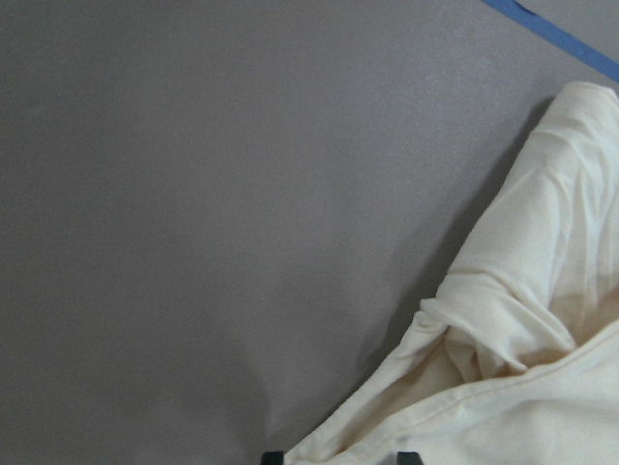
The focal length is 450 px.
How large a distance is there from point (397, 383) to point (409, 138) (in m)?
0.100

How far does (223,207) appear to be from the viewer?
0.168 meters

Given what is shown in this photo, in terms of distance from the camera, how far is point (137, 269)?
15.9cm

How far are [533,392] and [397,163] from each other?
3.94 inches

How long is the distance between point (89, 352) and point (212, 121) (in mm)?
93

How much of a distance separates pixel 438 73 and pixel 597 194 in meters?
0.082

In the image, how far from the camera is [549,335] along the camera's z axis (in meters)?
0.156

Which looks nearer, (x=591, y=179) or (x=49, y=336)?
(x=49, y=336)

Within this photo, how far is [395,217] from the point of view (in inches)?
7.31

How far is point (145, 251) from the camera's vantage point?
0.525 ft

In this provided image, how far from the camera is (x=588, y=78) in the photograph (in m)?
0.216

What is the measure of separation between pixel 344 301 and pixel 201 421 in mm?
68

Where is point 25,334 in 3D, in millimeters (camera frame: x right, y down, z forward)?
(-94, 33, 148)

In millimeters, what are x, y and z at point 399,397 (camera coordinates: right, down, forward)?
(35, 63, 174)

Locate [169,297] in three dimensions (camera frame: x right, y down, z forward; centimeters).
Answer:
(-5.0, 2.2, 16.1)

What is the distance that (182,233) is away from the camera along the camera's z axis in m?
0.164

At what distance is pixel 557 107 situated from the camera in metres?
0.195

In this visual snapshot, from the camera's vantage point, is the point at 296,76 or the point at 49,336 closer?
the point at 49,336

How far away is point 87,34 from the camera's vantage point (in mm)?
163

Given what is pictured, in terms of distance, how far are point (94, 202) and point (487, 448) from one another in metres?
0.168

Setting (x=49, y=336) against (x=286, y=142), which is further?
(x=286, y=142)
